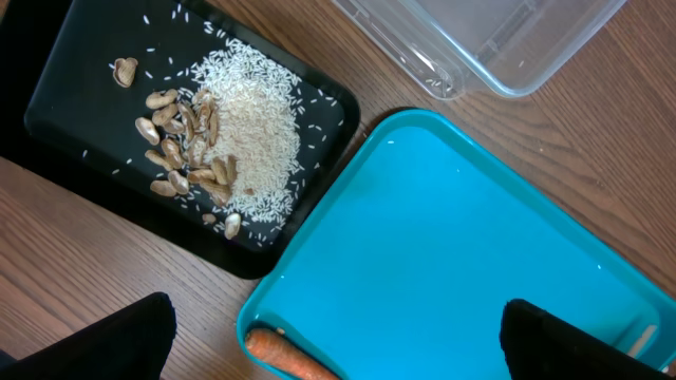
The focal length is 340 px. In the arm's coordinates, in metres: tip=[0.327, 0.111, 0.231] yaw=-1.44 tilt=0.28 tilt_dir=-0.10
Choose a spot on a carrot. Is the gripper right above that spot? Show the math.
Carrot: pixel (270, 348)
Spot straight below the gripper: (321, 181)
Error right in the picture ≈ -0.050 m
Error up in the picture ≈ -0.160 m
Picture right, in the arm's axes = (cos(yaw), sin(yaw)) = (cos(-1.44), sin(-1.44)) = (0.130, -0.991)
Picture up, in the arm's axes = (-sin(yaw), cos(yaw)) = (0.991, 0.130)
Move = error right * picture right + error up * picture up = -0.050 * (0.130, -0.991) + (-0.160) * (0.991, 0.130) = (-0.165, 0.029) m
Goal = tip + move = (0.327, 0.111) + (-0.165, 0.029) = (0.162, 0.140) m
Distance to move = sqrt((-0.165)^2 + 0.029^2) = 0.168 m
Lined up (within 0.02 m)? 0.168 >= 0.02, so no
